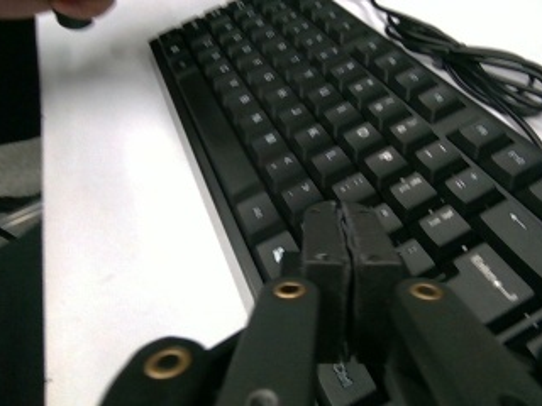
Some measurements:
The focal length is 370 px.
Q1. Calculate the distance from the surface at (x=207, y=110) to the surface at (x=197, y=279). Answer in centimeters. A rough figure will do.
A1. 10 cm.

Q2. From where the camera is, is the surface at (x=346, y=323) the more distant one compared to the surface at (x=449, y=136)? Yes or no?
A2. No.

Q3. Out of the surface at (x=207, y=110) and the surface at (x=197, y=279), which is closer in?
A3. The surface at (x=197, y=279).

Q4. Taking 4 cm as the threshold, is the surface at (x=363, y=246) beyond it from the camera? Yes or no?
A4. Yes.

